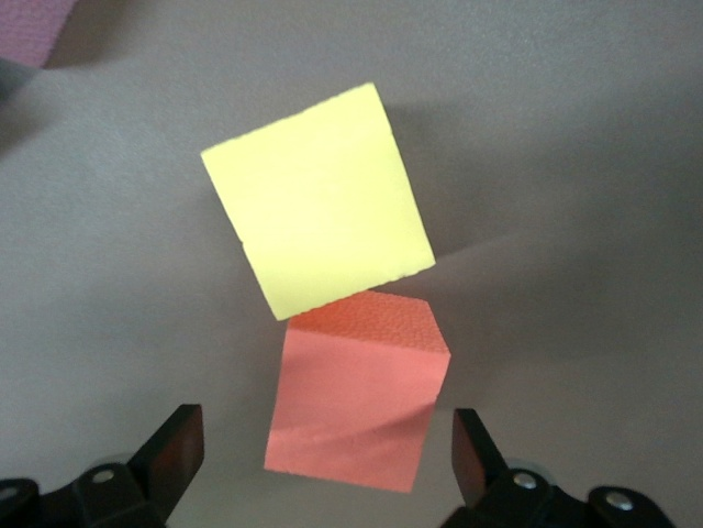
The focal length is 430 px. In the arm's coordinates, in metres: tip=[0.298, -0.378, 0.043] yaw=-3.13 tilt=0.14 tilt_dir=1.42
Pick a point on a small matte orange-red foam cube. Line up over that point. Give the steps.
Small matte orange-red foam cube: pixel (358, 397)
Spot straight below the gripper: (328, 430)
Offset right in the image ≈ 0.012 m
Offset up in the image ≈ 0.018 m
Image right, in the arm's axes = (cos(yaw), sin(yaw)) = (cos(-3.13), sin(-3.13)) = (-1.000, -0.012)
Image up, in the arm's axes = (-sin(yaw), cos(yaw)) = (0.012, -1.000)
Move = offset right × image right + offset up × image up = 0.012 × (-1.000, -0.012) + 0.018 × (0.012, -1.000) = (-0.012, -0.018) m
Target = tip + move = (0.298, -0.378) + (-0.012, -0.018) = (0.286, -0.396) m
Distance to move = √((-0.012)² + (-0.018)²) = 0.022 m
Lined up before the move (within 0.02 m)? 0.022 ≥ 0.02, so no
